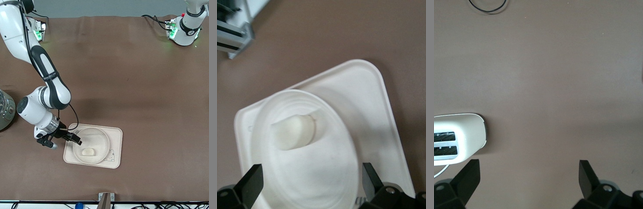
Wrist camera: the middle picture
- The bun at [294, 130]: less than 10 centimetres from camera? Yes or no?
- No.
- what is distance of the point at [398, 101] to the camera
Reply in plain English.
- The depth is 18.9 centimetres.
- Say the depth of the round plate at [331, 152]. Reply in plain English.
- Close to 23.6 centimetres.
